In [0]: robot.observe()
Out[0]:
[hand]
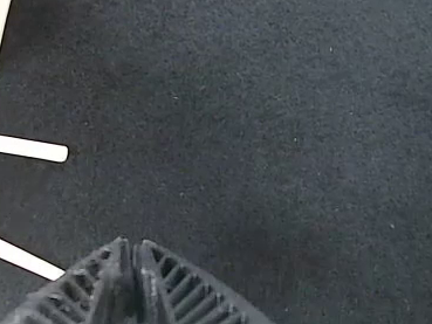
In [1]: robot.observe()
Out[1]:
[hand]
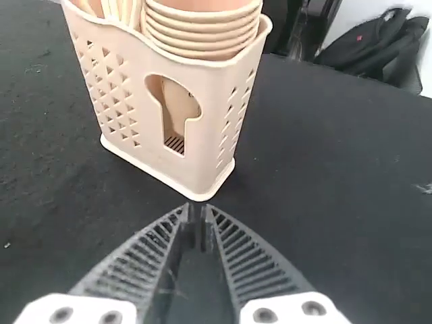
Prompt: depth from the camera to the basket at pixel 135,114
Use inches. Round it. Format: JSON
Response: {"estimate_in": 10}

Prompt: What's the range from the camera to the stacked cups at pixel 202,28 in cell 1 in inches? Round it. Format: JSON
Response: {"estimate_in": 7}

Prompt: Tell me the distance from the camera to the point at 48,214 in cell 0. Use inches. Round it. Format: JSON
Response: {"estimate_in": 7}

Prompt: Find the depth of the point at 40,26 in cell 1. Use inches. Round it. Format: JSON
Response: {"estimate_in": 16}

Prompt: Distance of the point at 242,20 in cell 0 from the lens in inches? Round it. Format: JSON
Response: {"estimate_in": 9}

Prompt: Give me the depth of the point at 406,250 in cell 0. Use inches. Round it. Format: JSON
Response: {"estimate_in": 8}

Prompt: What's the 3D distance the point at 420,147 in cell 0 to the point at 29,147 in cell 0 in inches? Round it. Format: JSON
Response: {"estimate_in": 6}

